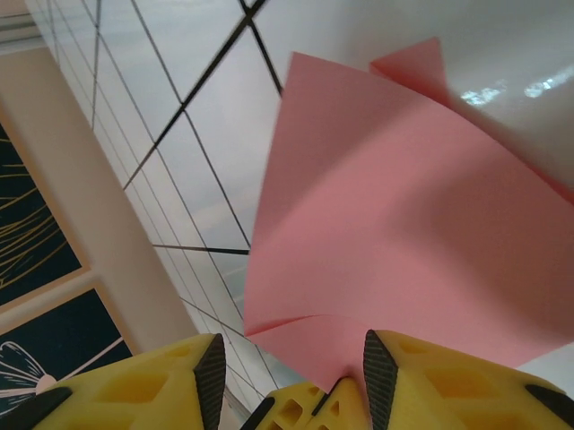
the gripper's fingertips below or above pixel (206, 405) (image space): above
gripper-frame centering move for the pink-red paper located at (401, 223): right by 3 cm, then up by 2 cm
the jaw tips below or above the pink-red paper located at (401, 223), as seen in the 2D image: below
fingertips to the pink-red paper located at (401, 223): 5 cm
